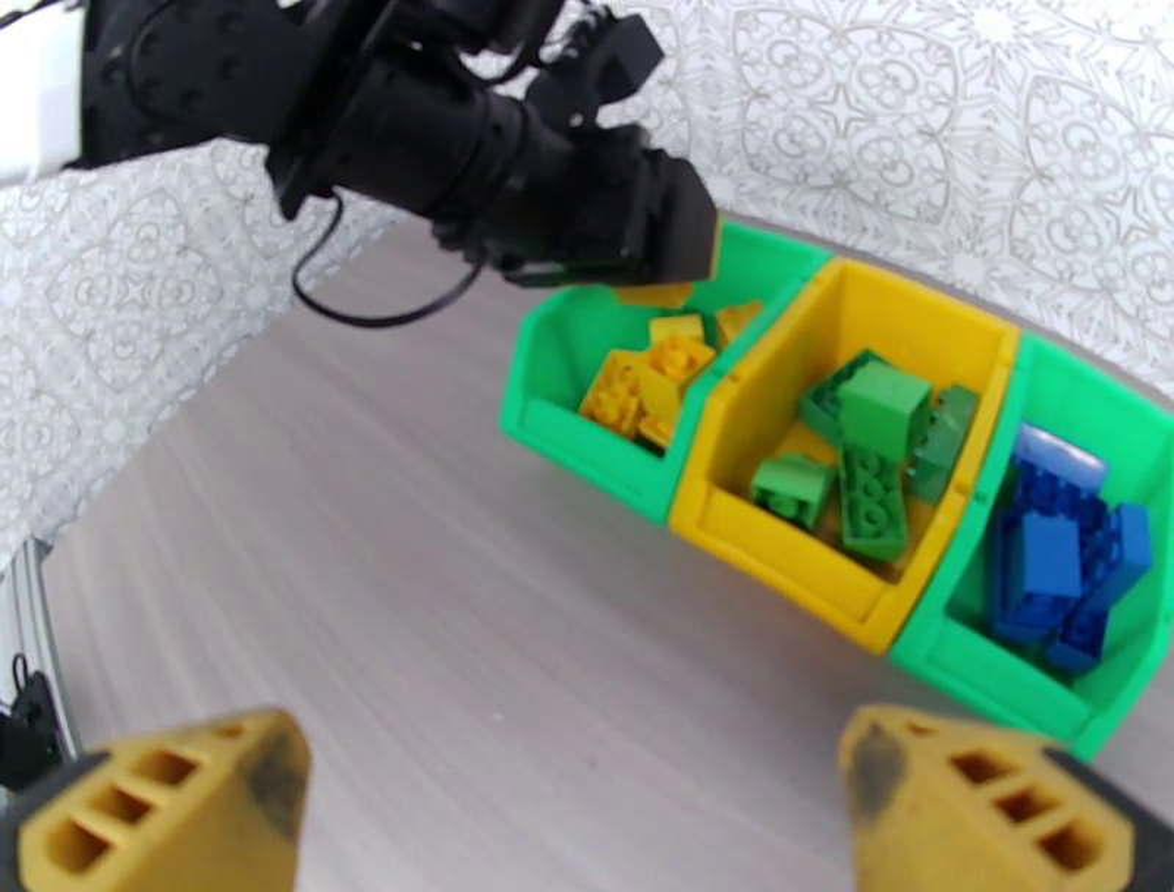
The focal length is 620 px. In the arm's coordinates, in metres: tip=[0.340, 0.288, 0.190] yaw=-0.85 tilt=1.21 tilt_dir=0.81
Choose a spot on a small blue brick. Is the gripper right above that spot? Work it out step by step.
Small blue brick: pixel (1036, 448)
Going straight down, the gripper lands at: (681, 838)
Offset right in the picture ≈ 0.210 m
Offset up in the picture ≈ 0.145 m
Picture right, in the arm's axes = (cos(yaw), sin(yaw)) = (cos(-0.85), sin(-0.85)) = (0.660, -0.751)
Picture up, in the arm's axes = (-sin(yaw), cos(yaw)) = (0.751, 0.660)
Move = offset right * picture right + offset up * picture up = 0.210 * (0.660, -0.751) + 0.145 * (0.751, 0.660) = (0.247, -0.062) m
Goal = tip + move = (0.340, 0.288) + (0.247, -0.062) = (0.587, 0.226) m
Length of the move = sqrt(0.247^2 + (-0.062)^2) = 0.255 m
Lined up (within 0.02 m)? 0.255 >= 0.02, so no
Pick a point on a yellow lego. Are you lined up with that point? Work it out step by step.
Yellow lego: pixel (727, 314)
Going straight down, the gripper lands at: (681, 838)
Offset right in the picture ≈ 0.057 m
Offset up in the picture ≈ 0.274 m
Picture right, in the arm's axes = (cos(yaw), sin(yaw)) = (cos(-0.85), sin(-0.85)) = (0.660, -0.751)
Picture up, in the arm's axes = (-sin(yaw), cos(yaw)) = (0.751, 0.660)
Move = offset right * picture right + offset up * picture up = 0.057 * (0.660, -0.751) + 0.274 * (0.751, 0.660) = (0.243, 0.138) m
Goal = tip + move = (0.340, 0.288) + (0.243, 0.138) = (0.583, 0.426) m
Length of the move = sqrt(0.243^2 + 0.138^2) = 0.279 m
Lined up (within 0.02 m)? 0.279 >= 0.02, so no
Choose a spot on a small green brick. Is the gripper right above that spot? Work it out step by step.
Small green brick: pixel (793, 484)
Going straight down, the gripper lands at: (681, 838)
Offset right in the picture ≈ 0.066 m
Offset up in the picture ≈ 0.142 m
Picture right, in the arm's axes = (cos(yaw), sin(yaw)) = (cos(-0.85), sin(-0.85)) = (0.660, -0.751)
Picture up, in the arm's axes = (-sin(yaw), cos(yaw)) = (0.751, 0.660)
Move = offset right * picture right + offset up * picture up = 0.066 * (0.660, -0.751) + 0.142 * (0.751, 0.660) = (0.150, 0.044) m
Goal = tip + move = (0.340, 0.288) + (0.150, 0.044) = (0.490, 0.332) m
Length of the move = sqrt(0.150^2 + 0.044^2) = 0.156 m
Lined up (within 0.02 m)? 0.156 >= 0.02, so no
